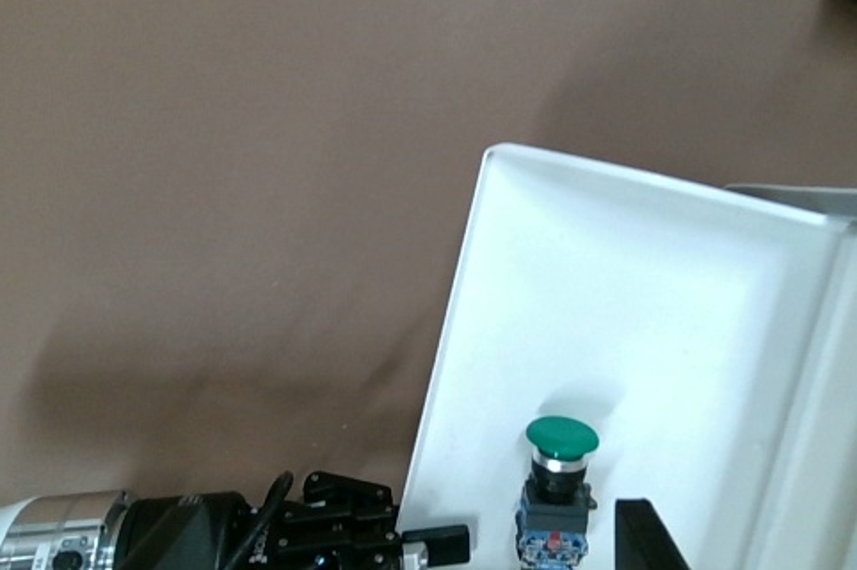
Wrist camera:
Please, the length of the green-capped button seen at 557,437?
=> Looks like 3.7 centimetres.
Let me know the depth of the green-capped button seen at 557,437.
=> It's roughly 36.2 centimetres from the lens.
